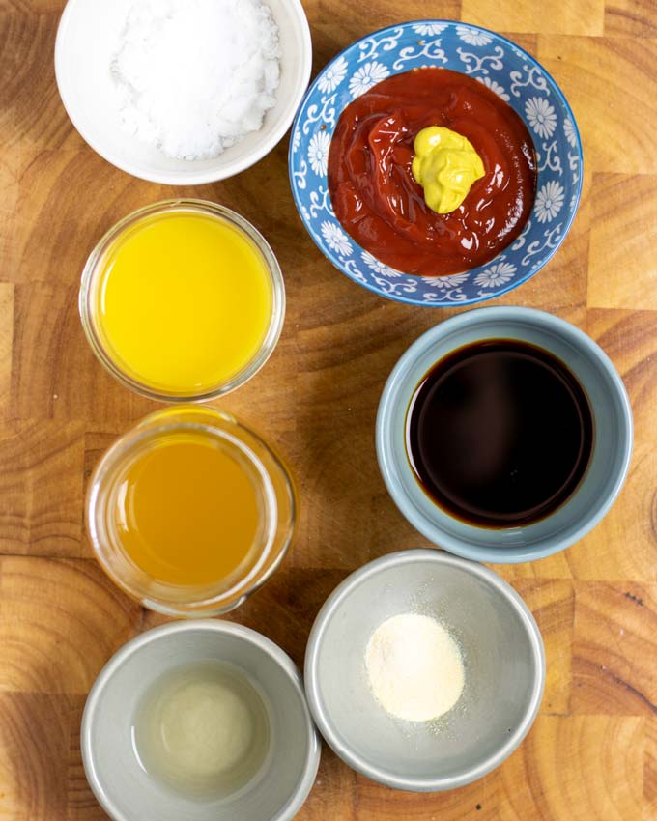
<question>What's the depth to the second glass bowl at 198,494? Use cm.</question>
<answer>about 51.8 centimetres</answer>
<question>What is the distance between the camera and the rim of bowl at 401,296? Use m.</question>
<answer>about 0.502 metres</answer>
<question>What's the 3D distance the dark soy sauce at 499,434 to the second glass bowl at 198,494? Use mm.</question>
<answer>about 122 millimetres</answer>
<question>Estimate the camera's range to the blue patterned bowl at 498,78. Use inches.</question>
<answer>about 20.2 inches</answer>
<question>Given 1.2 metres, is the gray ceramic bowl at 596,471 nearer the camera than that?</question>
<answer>yes</answer>
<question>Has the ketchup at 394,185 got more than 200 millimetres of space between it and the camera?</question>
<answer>yes</answer>
